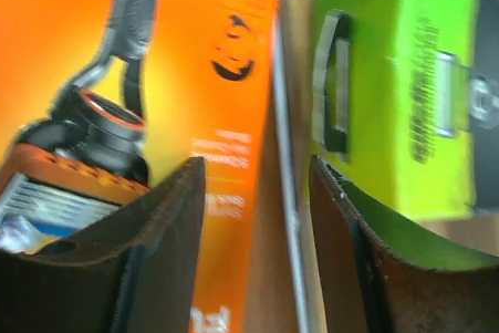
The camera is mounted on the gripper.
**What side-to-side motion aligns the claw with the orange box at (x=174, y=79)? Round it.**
left by 3 cm

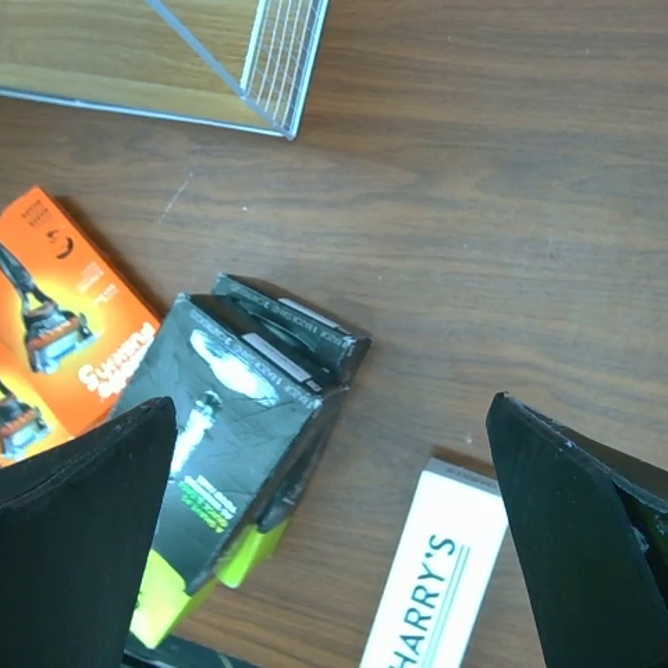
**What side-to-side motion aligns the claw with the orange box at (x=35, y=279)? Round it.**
left by 22 cm

